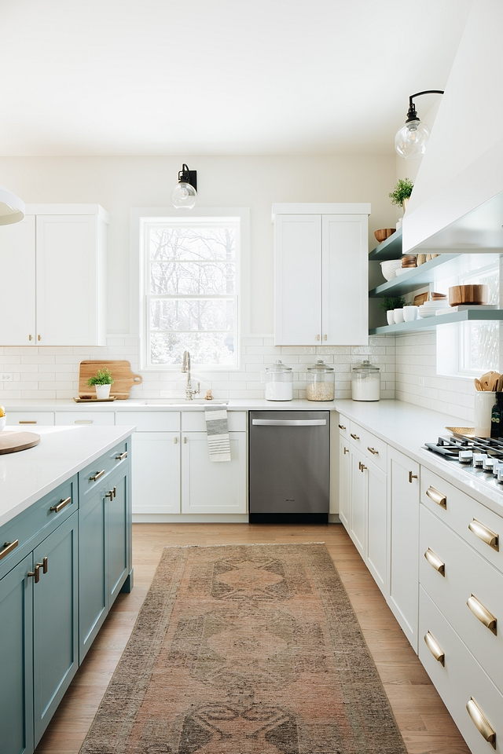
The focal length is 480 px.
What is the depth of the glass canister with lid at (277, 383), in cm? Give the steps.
Edge pixels: (278, 360), (278, 401)
Physical size ≈ 33.8 cm
Apparent size = 401 − 360 = 41 px
Distance = focal length × physical size / apparent size = 480 × 33.8 / 41 = 395.7 cm
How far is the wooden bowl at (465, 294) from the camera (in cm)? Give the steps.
Edge pixels: (448, 296), (488, 293)
Physical size ≈ 19.7 cm
Apparent size = √((488 − 448)² + (296 − 293)²) = 40 px
Distance = focal length × physical size / apparent size = 480 × 19.7 / 40 = 236.4 cm
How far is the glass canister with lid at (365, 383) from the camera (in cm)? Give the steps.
Edge pixels: (365, 360), (365, 401)
Physical size ≈ 34.4 cm
Apparent size = 401 − 360 = 41 px
Distance = focal length × physical size / apparent size = 480 × 34.4 / 41 = 402.7 cm
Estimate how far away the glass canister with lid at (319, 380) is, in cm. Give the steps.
Edge pixels: (320, 360), (320, 401)
Physical size ≈ 34.5 cm
Apparent size = 401 − 360 = 41 px
Distance = focal length × physical size / apparent size = 480 × 34.5 / 41 = 403.9 cm
